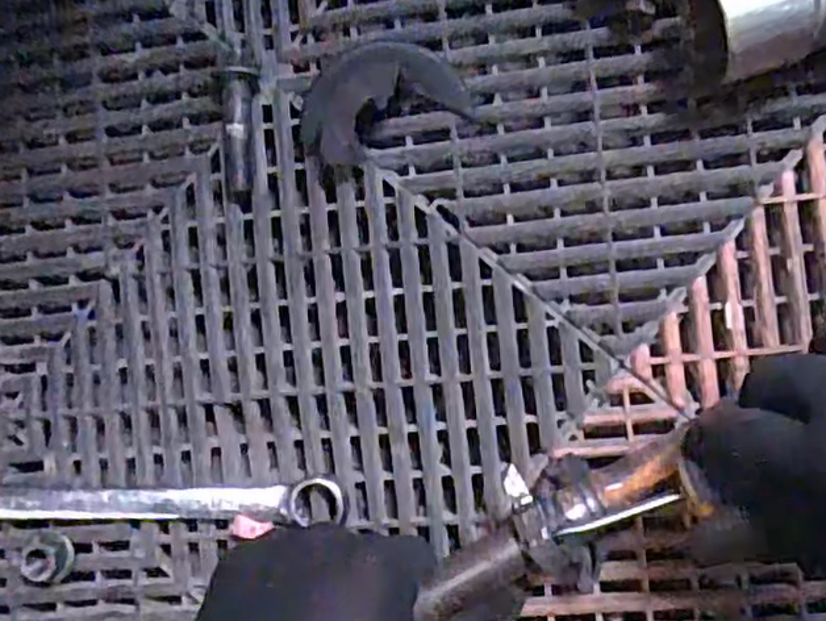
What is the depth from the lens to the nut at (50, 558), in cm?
37.7
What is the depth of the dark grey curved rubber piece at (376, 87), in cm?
35.8
